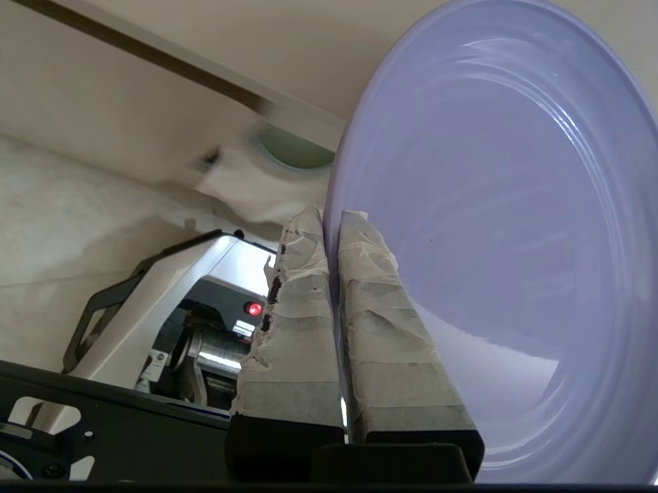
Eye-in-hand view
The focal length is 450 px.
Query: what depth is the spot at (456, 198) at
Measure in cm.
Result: 18.5
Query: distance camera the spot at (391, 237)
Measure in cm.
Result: 16.9
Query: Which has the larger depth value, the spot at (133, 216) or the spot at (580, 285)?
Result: spot at (133, 216)
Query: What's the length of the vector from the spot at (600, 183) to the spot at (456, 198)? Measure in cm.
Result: 8.1
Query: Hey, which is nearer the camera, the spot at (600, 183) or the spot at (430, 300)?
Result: spot at (430, 300)
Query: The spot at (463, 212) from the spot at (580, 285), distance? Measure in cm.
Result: 7.4
